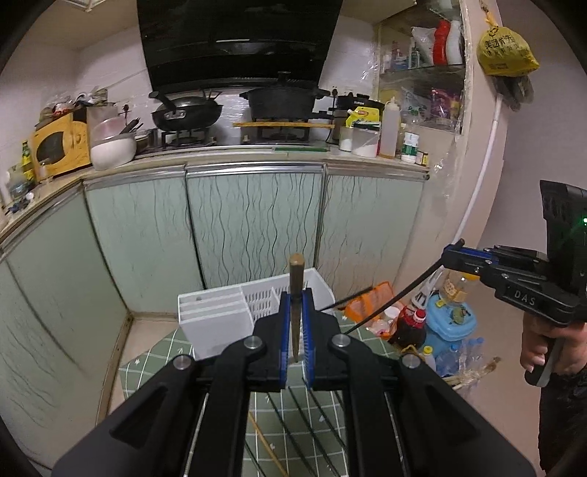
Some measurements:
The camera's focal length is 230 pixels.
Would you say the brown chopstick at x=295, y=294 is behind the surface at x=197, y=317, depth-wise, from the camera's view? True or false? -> false
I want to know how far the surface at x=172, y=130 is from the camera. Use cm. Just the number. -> 72.6
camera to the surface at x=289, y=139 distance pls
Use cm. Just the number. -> 90.2
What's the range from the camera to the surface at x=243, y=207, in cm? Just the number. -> 71.4
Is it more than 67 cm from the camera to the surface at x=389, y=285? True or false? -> true
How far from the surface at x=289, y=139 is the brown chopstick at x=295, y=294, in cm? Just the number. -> 92.4
